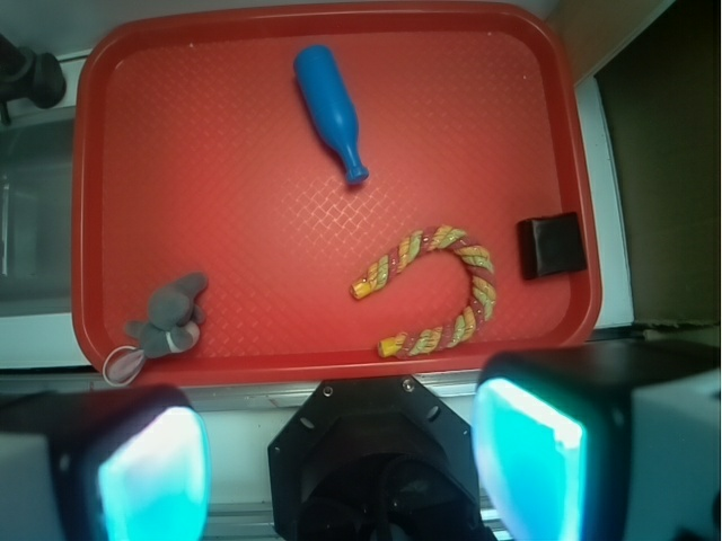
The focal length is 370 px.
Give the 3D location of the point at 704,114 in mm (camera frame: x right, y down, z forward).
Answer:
(235, -105, 211)

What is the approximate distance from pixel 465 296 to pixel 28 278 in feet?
1.159

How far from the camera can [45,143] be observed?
295 millimetres

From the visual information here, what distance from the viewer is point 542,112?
0.295 m

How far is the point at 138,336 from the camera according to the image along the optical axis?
263 millimetres

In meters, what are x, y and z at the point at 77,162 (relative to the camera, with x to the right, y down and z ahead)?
(-0.202, -0.086, 0.270)

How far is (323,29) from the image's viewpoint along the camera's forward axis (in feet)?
0.951

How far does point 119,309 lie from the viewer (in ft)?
0.904

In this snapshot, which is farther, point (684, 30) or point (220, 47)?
point (220, 47)

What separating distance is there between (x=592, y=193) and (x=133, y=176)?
1.224 feet

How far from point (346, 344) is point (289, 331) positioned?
0.144ft

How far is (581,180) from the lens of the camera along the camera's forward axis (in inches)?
10.99

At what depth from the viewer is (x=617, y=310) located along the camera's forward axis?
29.3 cm

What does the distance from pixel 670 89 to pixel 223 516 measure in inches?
17.86

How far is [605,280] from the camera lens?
295 millimetres

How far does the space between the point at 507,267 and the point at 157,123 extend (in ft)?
0.975

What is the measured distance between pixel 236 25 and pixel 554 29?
260mm

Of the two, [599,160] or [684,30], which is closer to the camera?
[684,30]

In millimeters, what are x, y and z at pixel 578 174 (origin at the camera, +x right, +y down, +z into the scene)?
(183, -79, 280)

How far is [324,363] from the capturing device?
0.864 ft
